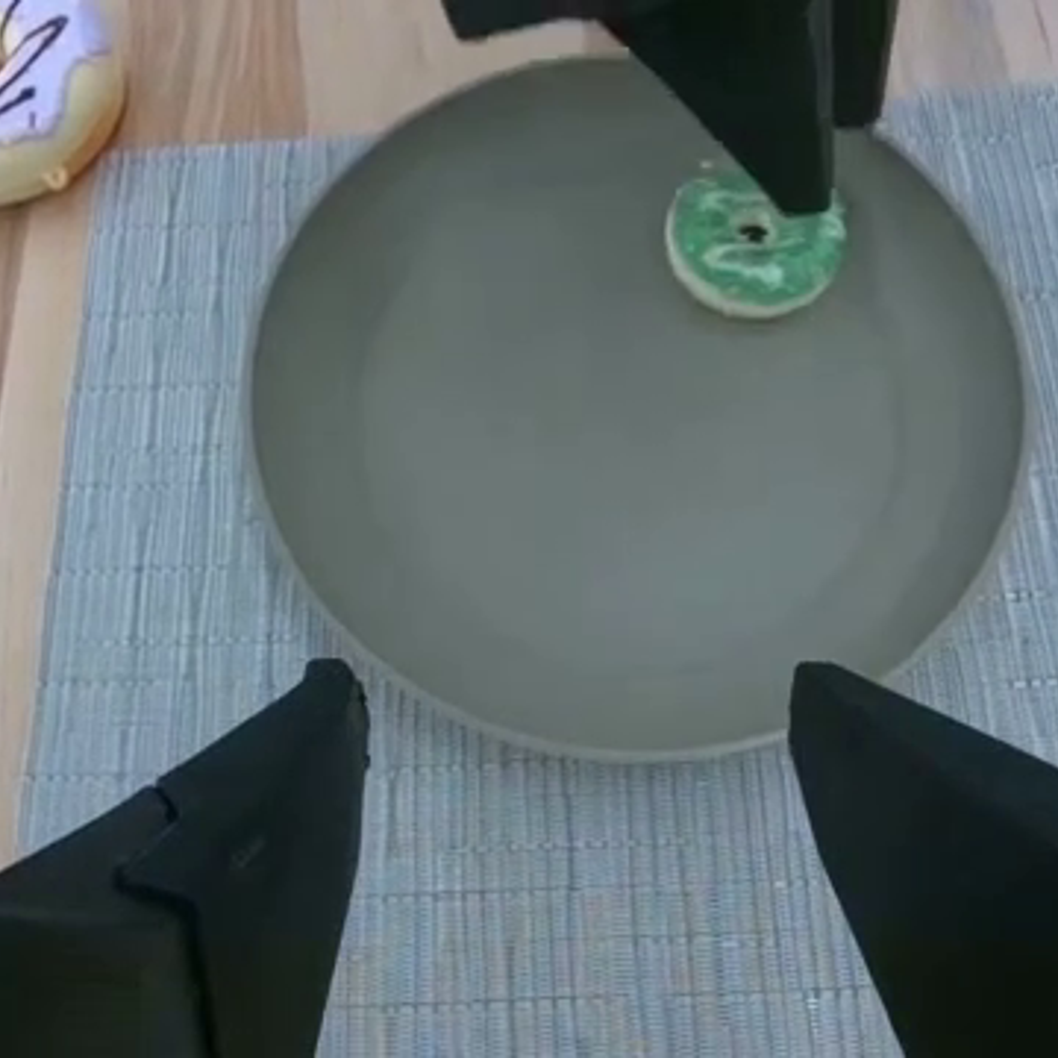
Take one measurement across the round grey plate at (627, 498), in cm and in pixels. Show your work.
Actual span ~ 19.4 cm
Edge pixels: (264, 306), (997, 533)
Span in pixels = sqrt((997 - 264)**2 + (533 - 306)**2) = 767 px
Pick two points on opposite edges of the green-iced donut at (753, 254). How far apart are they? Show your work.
Actual span ~ 4.6 cm
Edge pixels: (668, 225), (835, 271)
Span in pixels = sqrt((835 - 668)**2 + (271 - 225)**2) = 173 px
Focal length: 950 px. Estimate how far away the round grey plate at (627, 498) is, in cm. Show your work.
Depth = focal length * actual span / span in pixels = 950 * 19.4 / 767 = 24.0 cm
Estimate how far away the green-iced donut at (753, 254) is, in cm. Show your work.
Depth = focal length * actual span / span in pixels = 950 * 4.6 / 173 = 25.3 cm
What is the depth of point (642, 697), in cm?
23.0
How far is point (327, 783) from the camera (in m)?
0.086
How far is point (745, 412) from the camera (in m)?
0.258
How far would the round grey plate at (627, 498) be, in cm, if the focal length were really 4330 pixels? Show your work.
Depth = focal length * actual span / span in pixels = 4330 * 19.4 / 767 = 109.5 cm
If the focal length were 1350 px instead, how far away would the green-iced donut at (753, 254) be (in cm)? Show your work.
Depth = focal length * actual span / span in pixels = 1350 * 4.6 / 173 = 35.9 cm
